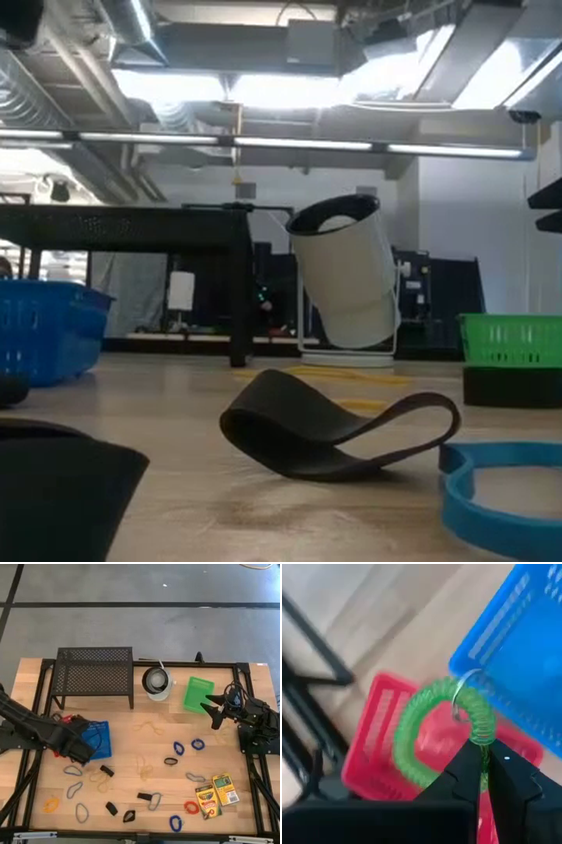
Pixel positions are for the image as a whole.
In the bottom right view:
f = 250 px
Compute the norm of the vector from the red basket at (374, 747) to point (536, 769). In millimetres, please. 210
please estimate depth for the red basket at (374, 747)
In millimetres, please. 263
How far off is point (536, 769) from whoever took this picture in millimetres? 71
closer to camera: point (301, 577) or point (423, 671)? point (423, 671)
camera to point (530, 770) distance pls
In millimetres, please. 71
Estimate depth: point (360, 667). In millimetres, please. 304
